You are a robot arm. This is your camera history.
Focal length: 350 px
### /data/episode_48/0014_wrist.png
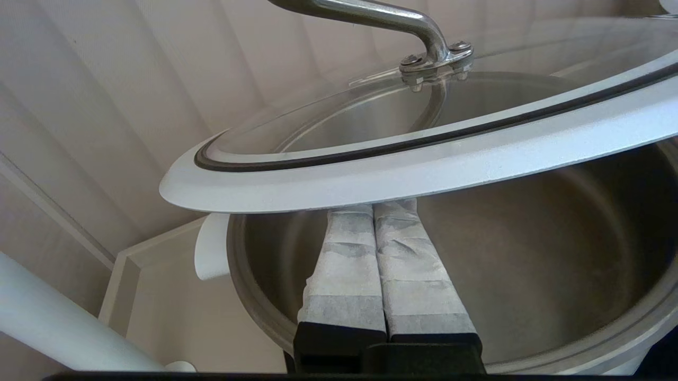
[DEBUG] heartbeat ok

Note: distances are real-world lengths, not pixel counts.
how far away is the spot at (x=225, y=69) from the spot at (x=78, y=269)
It's about 31.3 cm.

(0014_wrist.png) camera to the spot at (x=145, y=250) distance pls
46.1 cm.

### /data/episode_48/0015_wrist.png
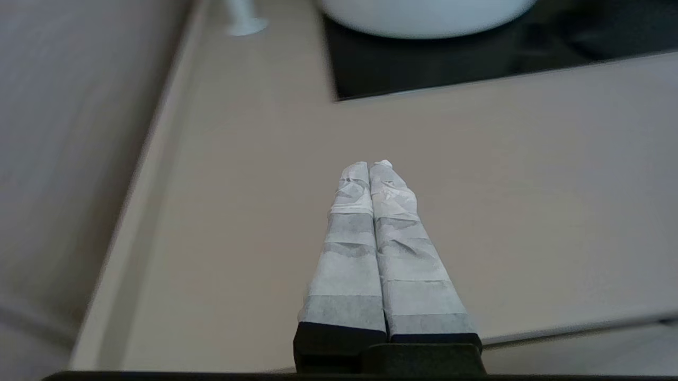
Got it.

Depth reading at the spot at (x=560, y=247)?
Close to 26.6 cm.

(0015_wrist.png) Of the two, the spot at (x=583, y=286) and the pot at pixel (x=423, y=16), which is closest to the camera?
The spot at (x=583, y=286) is in front.

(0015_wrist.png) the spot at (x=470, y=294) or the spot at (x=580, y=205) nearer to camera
The spot at (x=470, y=294), by the look of it.

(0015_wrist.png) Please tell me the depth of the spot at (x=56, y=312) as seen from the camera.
It's about 29.7 cm away.

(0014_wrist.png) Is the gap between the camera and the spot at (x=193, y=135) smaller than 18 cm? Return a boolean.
false

